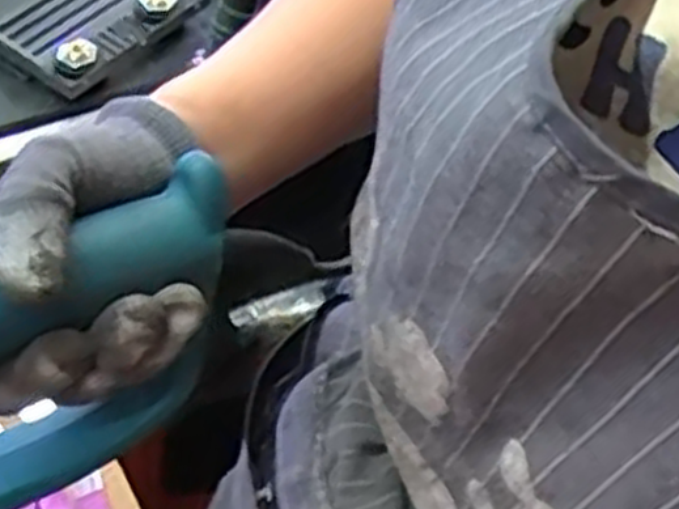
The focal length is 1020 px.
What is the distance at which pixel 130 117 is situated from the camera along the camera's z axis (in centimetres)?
36.3

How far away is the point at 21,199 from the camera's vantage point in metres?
0.297

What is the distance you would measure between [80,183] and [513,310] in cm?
15.6

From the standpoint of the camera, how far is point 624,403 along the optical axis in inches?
9.17

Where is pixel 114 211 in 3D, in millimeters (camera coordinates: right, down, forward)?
(-76, -15, 334)

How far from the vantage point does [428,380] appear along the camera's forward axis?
0.283 metres

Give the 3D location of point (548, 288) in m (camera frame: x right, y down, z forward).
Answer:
(0.044, 0.007, 0.223)

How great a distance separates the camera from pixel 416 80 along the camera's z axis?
26.8cm

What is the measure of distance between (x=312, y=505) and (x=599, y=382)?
6.75 inches

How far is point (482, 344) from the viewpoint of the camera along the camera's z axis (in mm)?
251

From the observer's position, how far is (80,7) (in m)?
0.767

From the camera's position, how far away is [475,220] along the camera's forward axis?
9.21 inches

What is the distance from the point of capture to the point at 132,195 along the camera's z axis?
34.0 centimetres

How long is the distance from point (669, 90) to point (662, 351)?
0.180 ft

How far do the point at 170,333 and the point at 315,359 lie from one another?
104 millimetres

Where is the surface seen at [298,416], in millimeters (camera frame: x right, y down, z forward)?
(-17, 64, 406)

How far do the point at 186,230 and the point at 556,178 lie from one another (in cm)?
16.6

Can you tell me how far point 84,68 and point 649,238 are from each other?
0.581 m
